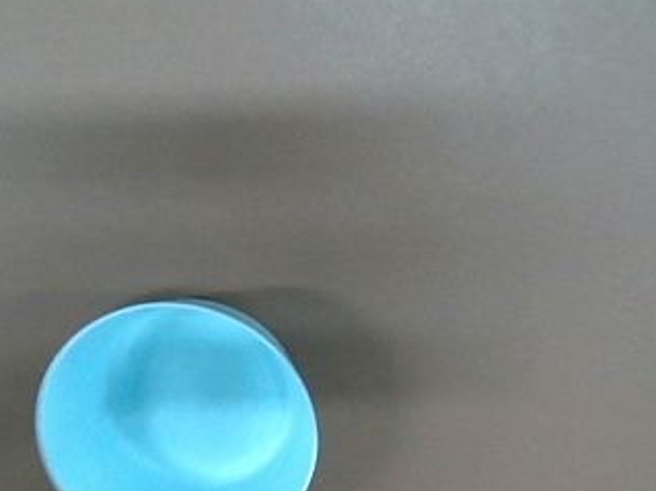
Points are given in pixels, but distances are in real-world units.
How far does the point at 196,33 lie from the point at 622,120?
18.0cm

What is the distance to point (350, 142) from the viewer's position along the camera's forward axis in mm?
347

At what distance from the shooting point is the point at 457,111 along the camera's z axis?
34.1cm

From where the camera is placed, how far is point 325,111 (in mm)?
344

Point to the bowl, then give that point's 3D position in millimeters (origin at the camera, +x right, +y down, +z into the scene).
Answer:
(177, 428), at (-72, 88, 376)

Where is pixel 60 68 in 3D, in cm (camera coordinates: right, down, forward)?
(-11.3, -7.4, 34.6)

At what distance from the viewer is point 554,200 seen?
13.68 inches

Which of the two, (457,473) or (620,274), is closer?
(620,274)

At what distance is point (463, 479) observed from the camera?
1.247 feet

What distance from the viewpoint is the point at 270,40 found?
1.112ft

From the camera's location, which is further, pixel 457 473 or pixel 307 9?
pixel 457 473

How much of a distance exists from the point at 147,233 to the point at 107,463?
0.108 m

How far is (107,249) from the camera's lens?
0.364 meters

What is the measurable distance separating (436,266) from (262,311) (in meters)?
0.082

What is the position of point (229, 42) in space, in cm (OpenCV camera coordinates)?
(-4.1, -8.3, 34.0)

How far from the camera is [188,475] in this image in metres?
0.378

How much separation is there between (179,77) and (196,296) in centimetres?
9.6

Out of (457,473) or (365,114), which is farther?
(457,473)
